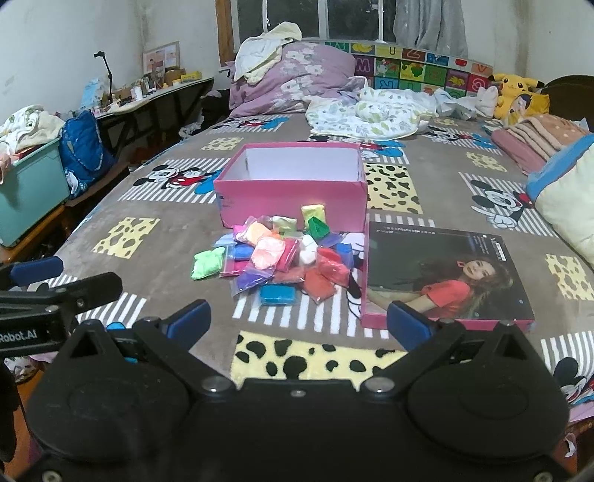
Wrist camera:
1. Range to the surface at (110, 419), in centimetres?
3.6 cm.
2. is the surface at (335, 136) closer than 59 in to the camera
Yes.
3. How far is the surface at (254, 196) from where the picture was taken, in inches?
19.4 in.
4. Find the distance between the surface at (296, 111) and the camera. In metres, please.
1.328 m.
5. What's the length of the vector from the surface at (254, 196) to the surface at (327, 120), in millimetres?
794 mm.
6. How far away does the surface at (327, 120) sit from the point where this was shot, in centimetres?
112.3 cm.
